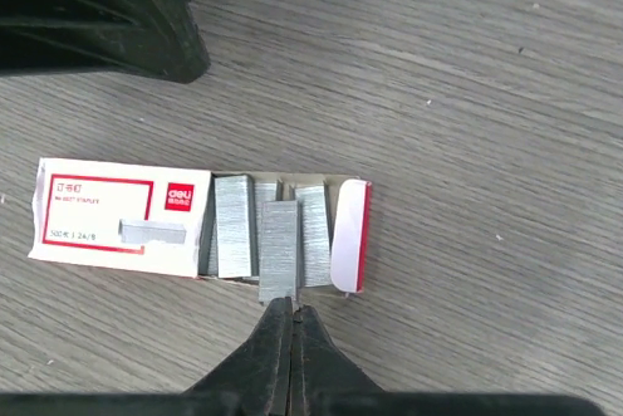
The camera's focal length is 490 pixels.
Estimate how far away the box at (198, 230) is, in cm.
17.2
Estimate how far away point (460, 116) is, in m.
0.171
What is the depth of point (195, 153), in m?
0.186
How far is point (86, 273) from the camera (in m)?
0.190
